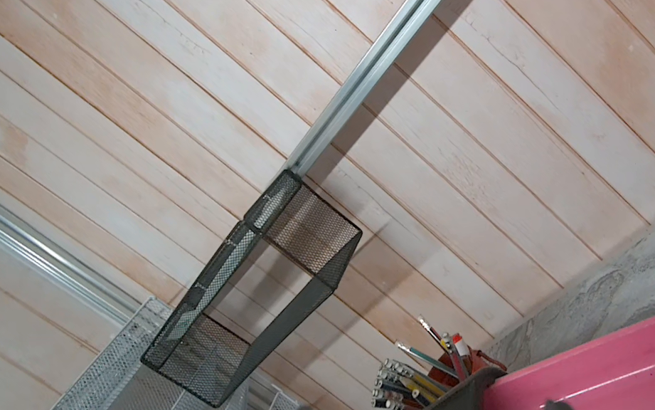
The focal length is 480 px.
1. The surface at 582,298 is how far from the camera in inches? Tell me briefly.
22.1 inches, roughly.
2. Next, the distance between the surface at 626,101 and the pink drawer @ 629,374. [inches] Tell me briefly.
They're about 12.7 inches apart.
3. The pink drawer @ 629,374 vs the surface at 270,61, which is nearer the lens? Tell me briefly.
Closer: the pink drawer @ 629,374
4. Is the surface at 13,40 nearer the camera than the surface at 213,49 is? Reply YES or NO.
NO.
